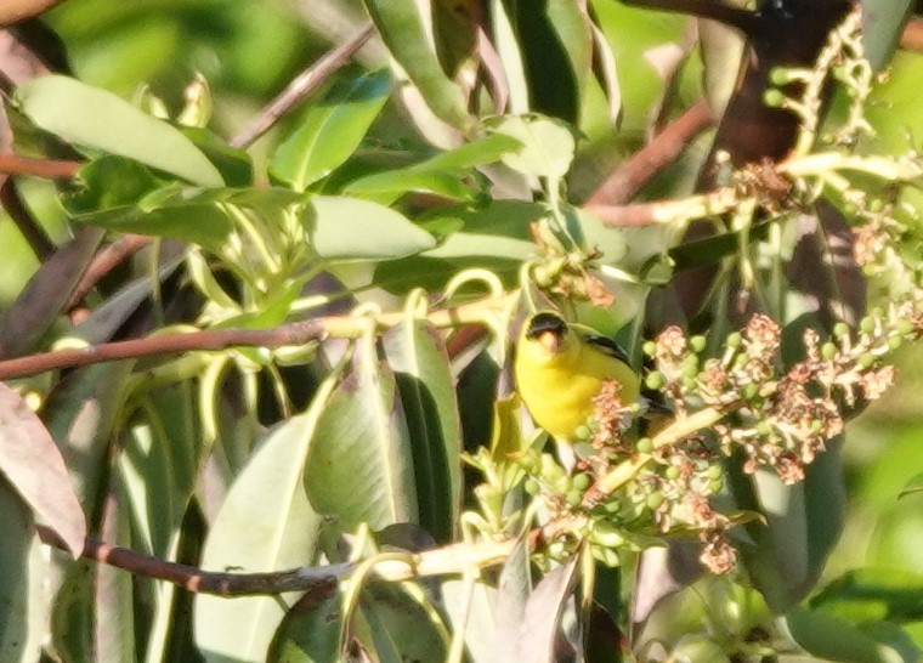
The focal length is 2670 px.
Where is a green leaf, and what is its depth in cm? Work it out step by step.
Location: (430, 421)
Edges: (413, 319), (447, 540)
Apparent size = √((447 - 413)² + (540 - 319)²) = 224 px
True size ≈ 8.8 cm
Depth = focal length × true size / apparent size = 2670 × 8.8 / 224 = 104.9 cm
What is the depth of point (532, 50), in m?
1.151
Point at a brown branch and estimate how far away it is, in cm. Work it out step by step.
Location: (200, 576)
Edges: (43, 542), (332, 590)
Apparent size = √((332 - 43)² + (590 - 542)²) = 293 px
True size ≈ 10.9 cm
Depth = focal length × true size / apparent size = 2670 × 10.9 / 293 = 99.3 cm
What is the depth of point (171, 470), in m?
1.105
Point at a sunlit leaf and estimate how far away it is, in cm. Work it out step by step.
Location: (113, 126)
Edges: (18, 88), (222, 180)
Apparent size = √((222 - 18)² + (180 - 88)²) = 224 px
True size ≈ 8.4 cm
Depth = focal length × true size / apparent size = 2670 × 8.4 / 224 = 100.1 cm
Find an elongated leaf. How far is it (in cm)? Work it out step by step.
Location: (260, 538)
Edges: (224, 662), (328, 380)
Apparent size = √((328 - 224)² + (662 - 380)²) = 301 px
True size ≈ 12.0 cm
Depth = focal length × true size / apparent size = 2670 × 12.0 / 301 = 106.4 cm
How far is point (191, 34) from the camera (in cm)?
157.6
